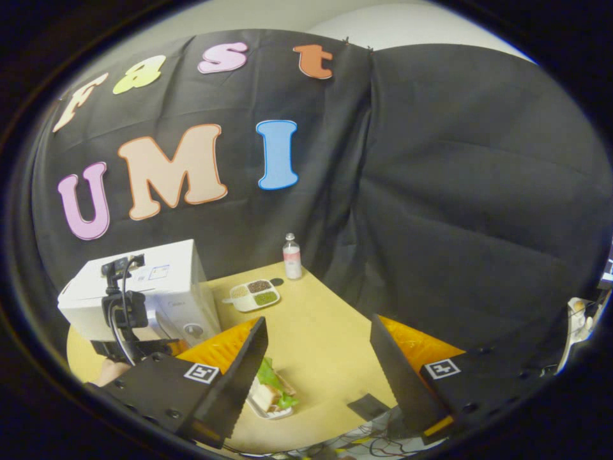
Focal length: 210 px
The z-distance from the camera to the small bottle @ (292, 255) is 71.7cm.
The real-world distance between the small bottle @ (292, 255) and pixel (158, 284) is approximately 47.2cm.
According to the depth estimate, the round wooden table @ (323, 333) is 48.9cm from the camera.
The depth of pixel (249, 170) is 68.9cm.
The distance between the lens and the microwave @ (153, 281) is 32.7cm.
